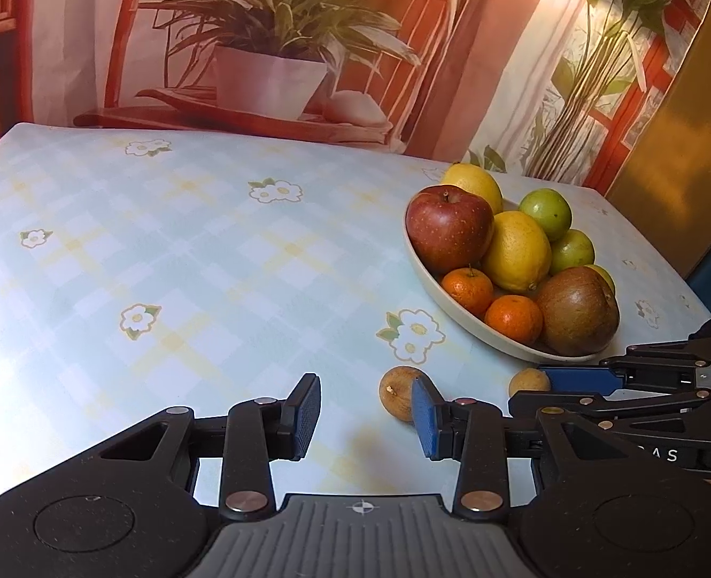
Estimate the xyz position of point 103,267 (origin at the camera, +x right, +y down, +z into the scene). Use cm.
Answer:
(-15.5, -1.3, 21.2)

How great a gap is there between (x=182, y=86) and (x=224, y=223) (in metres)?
0.28

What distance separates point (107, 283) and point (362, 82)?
1.307ft

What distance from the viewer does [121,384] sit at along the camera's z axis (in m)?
0.17

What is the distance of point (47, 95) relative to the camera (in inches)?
13.62

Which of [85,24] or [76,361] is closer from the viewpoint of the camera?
[76,361]

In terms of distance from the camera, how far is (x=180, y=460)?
0.08 meters

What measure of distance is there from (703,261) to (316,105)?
89.6 cm

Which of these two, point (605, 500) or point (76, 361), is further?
point (76, 361)

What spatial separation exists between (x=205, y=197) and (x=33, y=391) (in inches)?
7.49

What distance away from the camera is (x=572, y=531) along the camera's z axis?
4.8 cm

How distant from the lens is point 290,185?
1.080ft

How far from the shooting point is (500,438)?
81 mm

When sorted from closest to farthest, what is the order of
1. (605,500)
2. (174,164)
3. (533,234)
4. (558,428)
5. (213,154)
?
(605,500) → (558,428) → (533,234) → (174,164) → (213,154)

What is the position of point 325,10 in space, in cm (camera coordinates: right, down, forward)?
(-3.7, -32.1, 38.3)

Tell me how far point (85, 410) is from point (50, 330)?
0.181ft

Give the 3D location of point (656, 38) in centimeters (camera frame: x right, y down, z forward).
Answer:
(53.9, -45.3, 45.9)

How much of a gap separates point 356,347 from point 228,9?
40.0 cm

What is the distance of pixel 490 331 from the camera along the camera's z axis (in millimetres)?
227

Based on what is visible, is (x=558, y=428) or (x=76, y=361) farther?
(x=76, y=361)

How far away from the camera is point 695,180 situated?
1.973ft

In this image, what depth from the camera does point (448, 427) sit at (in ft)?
0.34

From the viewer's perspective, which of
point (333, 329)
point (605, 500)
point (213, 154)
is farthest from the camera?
point (213, 154)
